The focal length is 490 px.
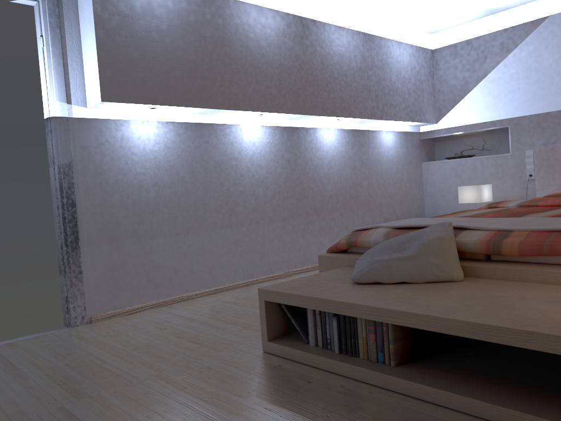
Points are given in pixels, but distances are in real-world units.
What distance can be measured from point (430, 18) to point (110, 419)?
186 inches

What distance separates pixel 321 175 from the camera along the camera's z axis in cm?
458

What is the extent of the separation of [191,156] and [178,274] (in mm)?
879

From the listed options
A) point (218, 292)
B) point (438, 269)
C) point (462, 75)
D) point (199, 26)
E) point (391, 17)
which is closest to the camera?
point (438, 269)

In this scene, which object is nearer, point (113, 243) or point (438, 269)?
point (438, 269)

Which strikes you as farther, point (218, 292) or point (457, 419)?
point (218, 292)

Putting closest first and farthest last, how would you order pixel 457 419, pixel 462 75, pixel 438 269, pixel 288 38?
1. pixel 457 419
2. pixel 438 269
3. pixel 288 38
4. pixel 462 75

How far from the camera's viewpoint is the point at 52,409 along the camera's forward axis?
1843mm

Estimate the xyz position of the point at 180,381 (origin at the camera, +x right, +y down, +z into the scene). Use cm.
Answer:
(-41, 71, 202)

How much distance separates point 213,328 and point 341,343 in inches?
38.1

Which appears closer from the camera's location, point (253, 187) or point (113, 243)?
point (113, 243)

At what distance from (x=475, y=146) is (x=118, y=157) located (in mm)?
4027

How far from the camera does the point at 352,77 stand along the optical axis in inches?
179

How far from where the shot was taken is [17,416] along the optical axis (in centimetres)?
180

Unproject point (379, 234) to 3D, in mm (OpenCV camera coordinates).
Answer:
(547, 131, 2694)

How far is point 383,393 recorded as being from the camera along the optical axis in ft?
5.77

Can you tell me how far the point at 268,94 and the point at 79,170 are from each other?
155cm

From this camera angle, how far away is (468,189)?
188 inches

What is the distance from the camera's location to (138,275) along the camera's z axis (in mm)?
3337

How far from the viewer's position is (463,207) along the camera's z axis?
17.7ft

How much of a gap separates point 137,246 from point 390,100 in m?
2.97

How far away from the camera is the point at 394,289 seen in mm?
2064

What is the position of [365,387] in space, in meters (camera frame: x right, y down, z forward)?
(0.32, 0.66, 1.83)
